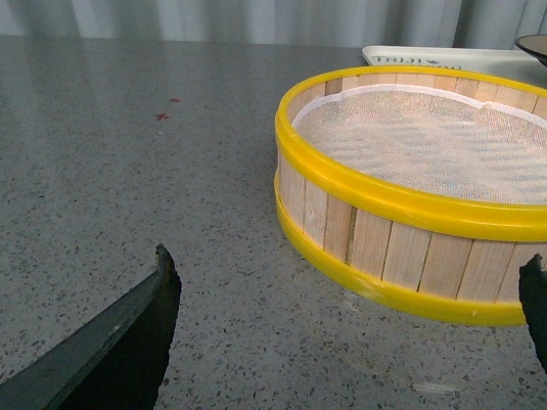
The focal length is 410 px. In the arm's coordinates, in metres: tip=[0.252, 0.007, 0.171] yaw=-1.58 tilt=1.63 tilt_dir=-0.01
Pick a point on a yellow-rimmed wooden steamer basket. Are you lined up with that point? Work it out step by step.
Yellow-rimmed wooden steamer basket: pixel (438, 256)
Where the gripper would land, going straight down: below the picture
Offset right in the picture ≈ 0.049 m
Offset up in the picture ≈ 0.068 m
Picture right, in the arm's axes = (cos(yaw), sin(yaw)) = (cos(-1.58), sin(-1.58)) = (-0.009, -1.000)
Picture up, in the arm's axes = (-sin(yaw), cos(yaw)) = (1.000, -0.009)
Move = offset right × picture right + offset up × picture up = 0.049 × (-0.009, -1.000) + 0.068 × (1.000, -0.009) = (0.068, -0.050) m
New position = tip + move = (0.252, 0.007) + (0.068, -0.050) = (0.320, -0.043) m
Length of the move = √(0.068² + (-0.050)²) = 0.084 m
Lined up (within 0.02 m)? 0.084 ≥ 0.02, so no
